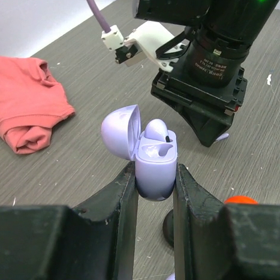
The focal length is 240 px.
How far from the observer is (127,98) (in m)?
0.43

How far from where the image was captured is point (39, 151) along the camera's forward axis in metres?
0.39

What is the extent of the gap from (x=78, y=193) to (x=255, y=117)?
280 mm

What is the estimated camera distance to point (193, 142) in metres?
0.34

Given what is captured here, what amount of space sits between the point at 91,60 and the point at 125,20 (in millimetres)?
203

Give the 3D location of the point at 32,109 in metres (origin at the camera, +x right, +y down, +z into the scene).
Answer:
(-0.175, -0.049, 0.396)

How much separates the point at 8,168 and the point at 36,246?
1.292 ft

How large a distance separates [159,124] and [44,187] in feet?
0.87

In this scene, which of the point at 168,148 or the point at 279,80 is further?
the point at 279,80

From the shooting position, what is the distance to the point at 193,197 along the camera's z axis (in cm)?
8.9

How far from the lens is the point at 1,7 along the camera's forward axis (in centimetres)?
55.8

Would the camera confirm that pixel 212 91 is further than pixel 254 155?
No

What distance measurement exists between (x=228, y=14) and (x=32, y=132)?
318 millimetres

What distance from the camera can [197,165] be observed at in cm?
31.2

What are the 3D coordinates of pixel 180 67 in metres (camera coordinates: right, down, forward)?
(0.044, -0.079, 0.255)

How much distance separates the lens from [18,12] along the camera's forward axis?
23.20 inches

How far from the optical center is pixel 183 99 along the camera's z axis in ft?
0.85

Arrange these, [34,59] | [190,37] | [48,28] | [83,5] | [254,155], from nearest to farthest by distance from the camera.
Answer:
1. [190,37]
2. [254,155]
3. [34,59]
4. [48,28]
5. [83,5]

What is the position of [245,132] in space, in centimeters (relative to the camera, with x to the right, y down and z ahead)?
(15.4, -1.1, 33.2)

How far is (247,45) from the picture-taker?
0.678 ft

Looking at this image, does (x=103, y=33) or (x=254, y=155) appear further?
(x=254, y=155)

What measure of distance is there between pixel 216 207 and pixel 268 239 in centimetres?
4.8

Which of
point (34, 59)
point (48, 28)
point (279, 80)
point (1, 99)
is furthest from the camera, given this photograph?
point (48, 28)
